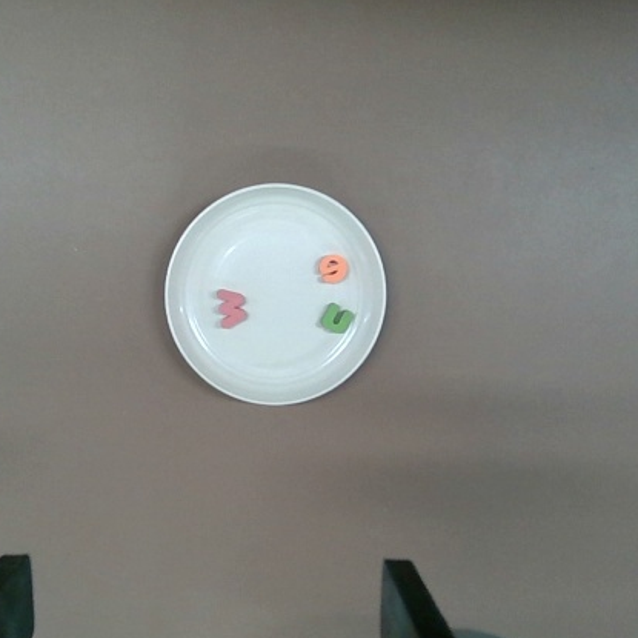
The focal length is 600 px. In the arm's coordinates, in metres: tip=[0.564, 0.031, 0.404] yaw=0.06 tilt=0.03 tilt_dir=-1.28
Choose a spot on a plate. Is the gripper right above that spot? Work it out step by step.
Plate: at (255, 280)
Going straight down, the gripper lands at: (232, 357)
Error right in the picture ~ 0.022 m
Error up in the picture ~ 0.071 m
Picture right, in the arm's axes = (cos(yaw), sin(yaw)) = (cos(0.06), sin(0.06)) = (0.998, 0.060)
Picture up, in the arm's axes = (-sin(yaw), cos(yaw)) = (-0.060, 0.998)
Move = error right * picture right + error up * picture up = 0.022 * (0.998, 0.060) + 0.071 * (-0.060, 0.998) = (0.018, 0.072) m
Goal = tip + move = (0.564, 0.031) + (0.018, 0.072) = (0.582, 0.103) m
Distance to move = sqrt(0.018**2 + 0.072**2) = 0.074 m
Lined up (within 0.02 m)? 0.074 >= 0.02, so no
